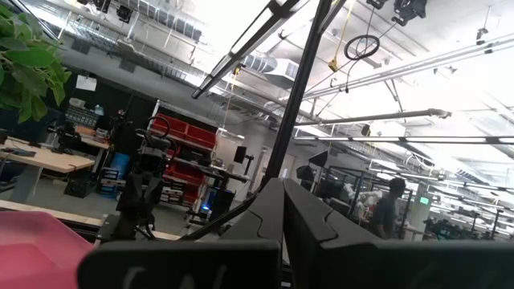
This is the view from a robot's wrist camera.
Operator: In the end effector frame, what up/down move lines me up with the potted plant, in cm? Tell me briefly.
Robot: 3.1 cm up in the wrist view.
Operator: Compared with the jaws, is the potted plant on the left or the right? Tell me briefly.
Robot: Looks like left.
